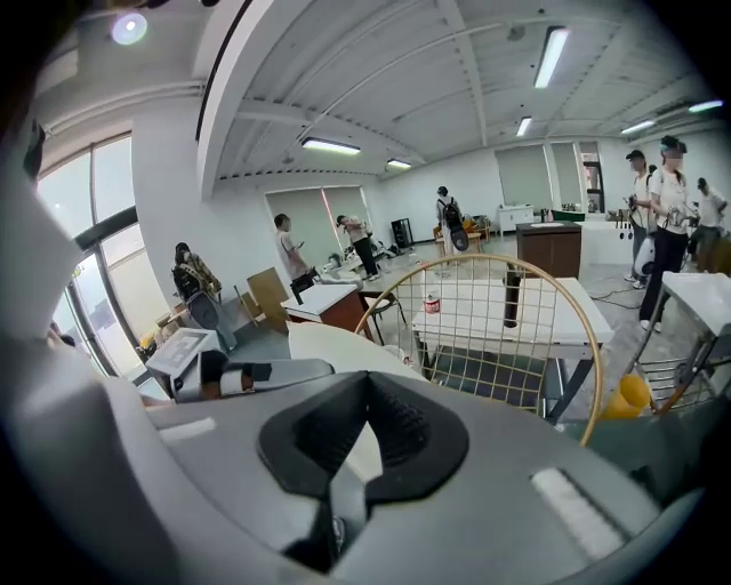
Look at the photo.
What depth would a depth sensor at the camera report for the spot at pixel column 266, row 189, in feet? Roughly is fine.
~10 ft
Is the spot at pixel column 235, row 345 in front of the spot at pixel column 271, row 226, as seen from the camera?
Yes
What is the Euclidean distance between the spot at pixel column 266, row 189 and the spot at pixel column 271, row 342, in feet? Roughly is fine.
~10 ft
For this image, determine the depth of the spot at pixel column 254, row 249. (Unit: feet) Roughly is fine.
~10 ft
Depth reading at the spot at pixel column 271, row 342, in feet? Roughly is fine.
~6 ft
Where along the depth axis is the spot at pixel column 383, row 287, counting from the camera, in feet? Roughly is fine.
~11 ft
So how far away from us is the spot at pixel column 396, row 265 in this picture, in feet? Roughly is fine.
~14 ft
